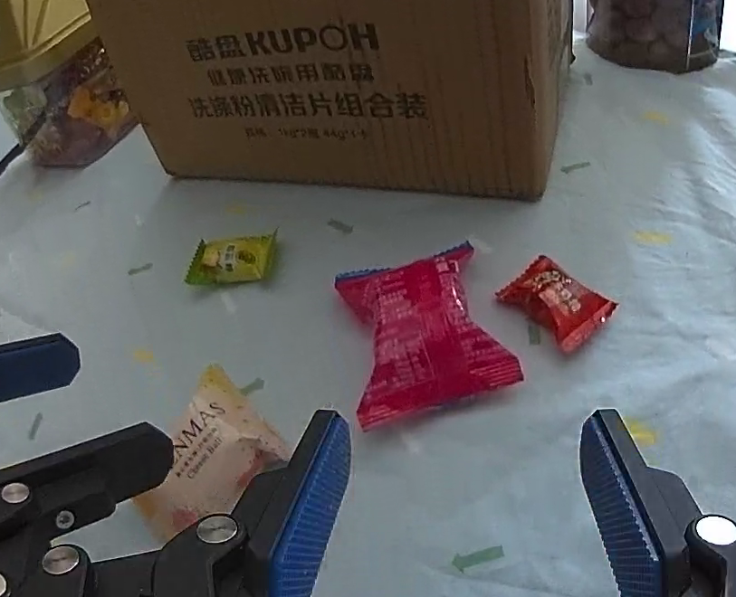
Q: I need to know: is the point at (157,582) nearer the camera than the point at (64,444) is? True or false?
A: True.
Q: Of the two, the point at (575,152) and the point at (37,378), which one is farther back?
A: The point at (575,152).
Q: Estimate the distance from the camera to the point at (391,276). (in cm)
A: About 20.3 cm.
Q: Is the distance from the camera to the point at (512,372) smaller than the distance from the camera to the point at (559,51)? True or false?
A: True.
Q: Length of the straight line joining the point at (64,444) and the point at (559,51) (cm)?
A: About 29.5 cm.
